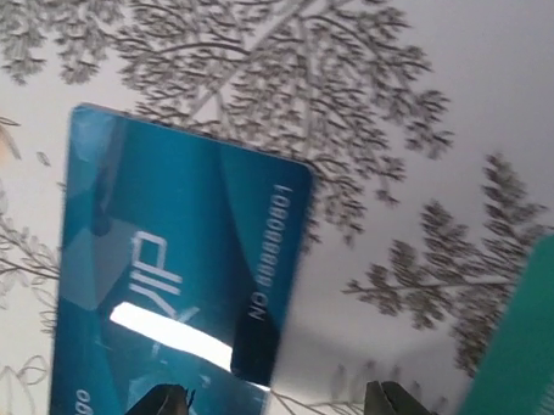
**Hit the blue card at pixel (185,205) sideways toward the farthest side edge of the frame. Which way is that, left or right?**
right

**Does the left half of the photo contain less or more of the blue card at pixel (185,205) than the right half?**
more

